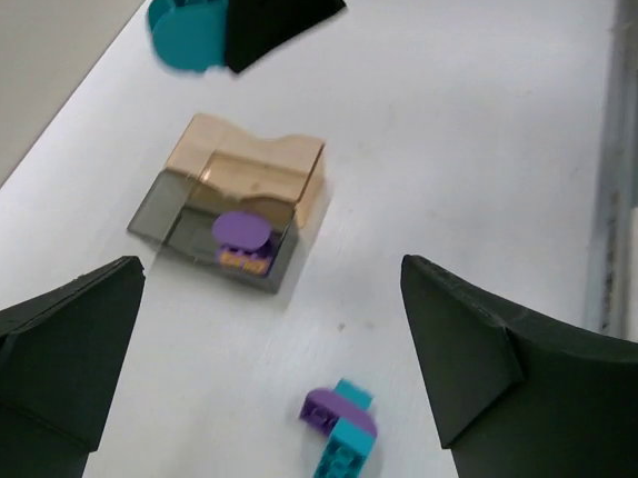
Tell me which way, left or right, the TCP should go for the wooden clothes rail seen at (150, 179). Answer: wooden clothes rail not visible
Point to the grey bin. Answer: (165, 211)
